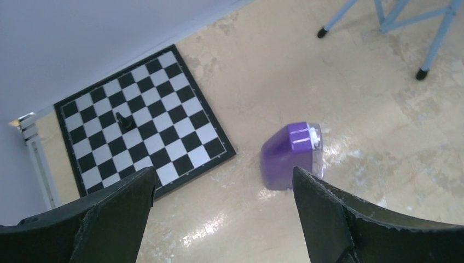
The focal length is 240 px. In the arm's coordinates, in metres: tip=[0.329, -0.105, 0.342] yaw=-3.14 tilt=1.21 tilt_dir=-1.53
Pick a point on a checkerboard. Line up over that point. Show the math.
Checkerboard: pixel (178, 142)
Going straight down, the gripper lands at: (248, 206)
Gap right in the image ≈ -0.142 m
Gap up in the image ≈ 0.125 m
Image right, in the arm's axes = (cos(yaw), sin(yaw)) = (cos(-3.14), sin(-3.14)) = (-1.000, -0.002)
Image up, in the arm's axes = (-sin(yaw), cos(yaw)) = (0.002, -1.000)
Move = gap right × image right + gap up × image up = -0.142 × (-1.000, -0.002) + 0.125 × (0.002, -1.000) = (0.142, -0.125) m
New position = tip + move = (0.329, -0.105) + (0.142, -0.125) = (0.471, -0.230) m
Length of the move = √(0.142² + (-0.125)²) = 0.189 m
Lined up to begin with (within 0.02 m)? 0.189 ≥ 0.02, so no
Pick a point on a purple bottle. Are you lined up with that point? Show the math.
Purple bottle: pixel (292, 149)
Going straight down, the gripper lands at: (248, 206)
Gap right in the image ≈ 0.063 m
Gap up in the image ≈ 0.054 m
Image right, in the arm's axes = (cos(yaw), sin(yaw)) = (cos(-3.14), sin(-3.14)) = (-1.000, -0.002)
Image up, in the arm's axes = (-sin(yaw), cos(yaw)) = (0.002, -1.000)
Move = gap right × image right + gap up × image up = 0.063 × (-1.000, -0.002) + 0.054 × (0.002, -1.000) = (-0.063, -0.054) m
New position = tip + move = (0.329, -0.105) + (-0.063, -0.054) = (0.266, -0.159) m
Length of the move = √((-0.063)² + (-0.054)²) = 0.083 m
Lined up (within 0.02 m)? 0.083 ≥ 0.02, so no
